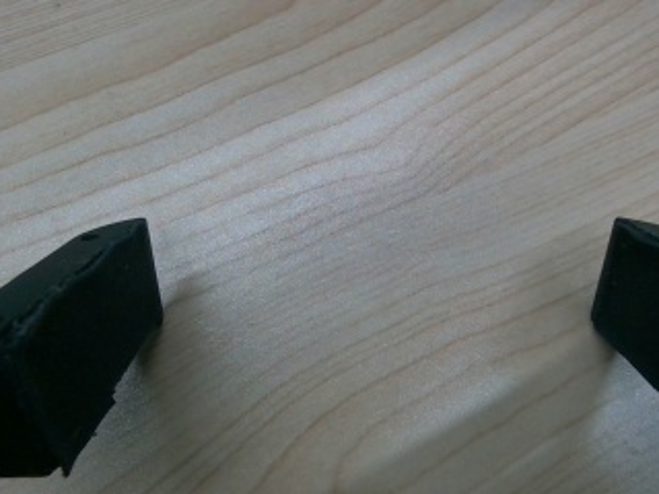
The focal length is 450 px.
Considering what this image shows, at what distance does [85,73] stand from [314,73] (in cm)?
6.2

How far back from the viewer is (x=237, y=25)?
130mm

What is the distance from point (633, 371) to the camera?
9.1 cm

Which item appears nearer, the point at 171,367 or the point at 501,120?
the point at 171,367

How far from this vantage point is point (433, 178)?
110 mm

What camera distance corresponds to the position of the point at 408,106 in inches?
4.65

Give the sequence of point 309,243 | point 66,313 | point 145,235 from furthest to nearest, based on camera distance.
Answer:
point 309,243 > point 145,235 > point 66,313

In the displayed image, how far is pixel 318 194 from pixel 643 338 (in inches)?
2.85

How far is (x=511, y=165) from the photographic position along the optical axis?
111mm

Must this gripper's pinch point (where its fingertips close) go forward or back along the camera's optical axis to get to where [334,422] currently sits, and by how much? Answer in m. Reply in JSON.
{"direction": "back", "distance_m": 0.022}

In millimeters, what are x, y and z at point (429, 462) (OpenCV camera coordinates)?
(20, 42, 86)

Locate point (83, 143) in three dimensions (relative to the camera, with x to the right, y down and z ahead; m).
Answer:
(-0.062, -0.026, 0.116)

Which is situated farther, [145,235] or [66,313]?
[145,235]

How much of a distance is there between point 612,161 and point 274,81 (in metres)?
0.091

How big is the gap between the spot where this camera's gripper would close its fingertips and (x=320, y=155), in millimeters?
30

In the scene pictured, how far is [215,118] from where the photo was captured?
0.118 meters

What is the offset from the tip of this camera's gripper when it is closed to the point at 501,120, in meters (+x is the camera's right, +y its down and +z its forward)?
(0.031, -0.035, 0.005)

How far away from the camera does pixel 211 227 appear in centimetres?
10.6

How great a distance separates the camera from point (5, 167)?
0.113m

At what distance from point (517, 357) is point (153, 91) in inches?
4.42

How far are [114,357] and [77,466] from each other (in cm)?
3.3

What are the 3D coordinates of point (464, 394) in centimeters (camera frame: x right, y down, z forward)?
(2.8, 3.0, 9.1)

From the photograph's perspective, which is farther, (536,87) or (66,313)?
(536,87)

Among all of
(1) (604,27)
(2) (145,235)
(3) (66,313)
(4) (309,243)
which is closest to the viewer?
(3) (66,313)

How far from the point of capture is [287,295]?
100mm

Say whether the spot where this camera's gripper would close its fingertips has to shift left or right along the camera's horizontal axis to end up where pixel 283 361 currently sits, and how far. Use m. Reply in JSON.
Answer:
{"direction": "left", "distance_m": 0.024}

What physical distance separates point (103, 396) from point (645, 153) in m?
0.132
